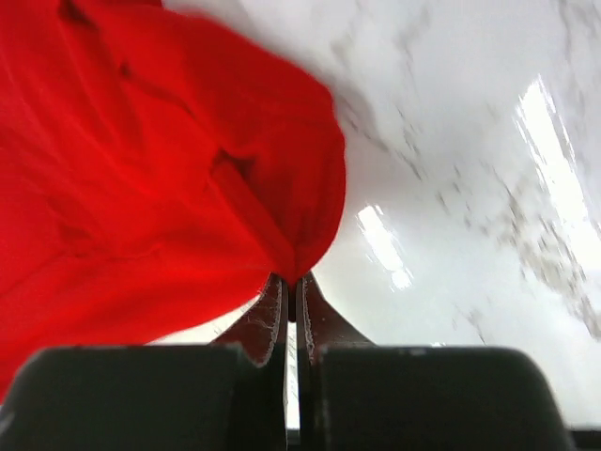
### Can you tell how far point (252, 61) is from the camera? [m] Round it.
0.17 m

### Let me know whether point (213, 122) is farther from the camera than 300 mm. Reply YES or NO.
NO

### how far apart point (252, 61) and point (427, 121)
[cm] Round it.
8 cm

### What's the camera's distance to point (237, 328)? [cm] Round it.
9 cm

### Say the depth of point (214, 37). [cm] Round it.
17 cm

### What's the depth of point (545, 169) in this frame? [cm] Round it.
14 cm

